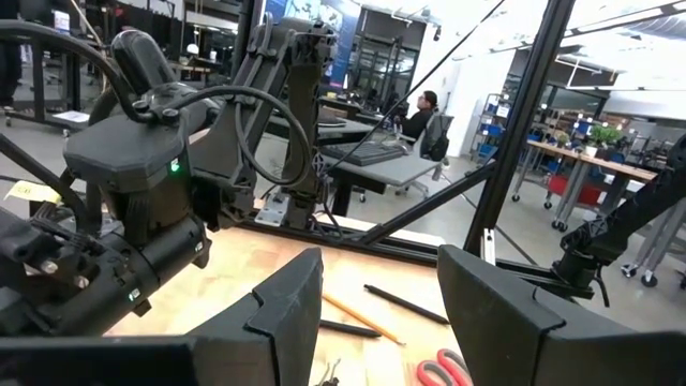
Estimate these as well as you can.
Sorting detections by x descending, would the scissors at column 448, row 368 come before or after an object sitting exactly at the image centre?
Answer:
before
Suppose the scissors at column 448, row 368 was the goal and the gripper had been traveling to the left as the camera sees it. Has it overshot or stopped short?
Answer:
overshot
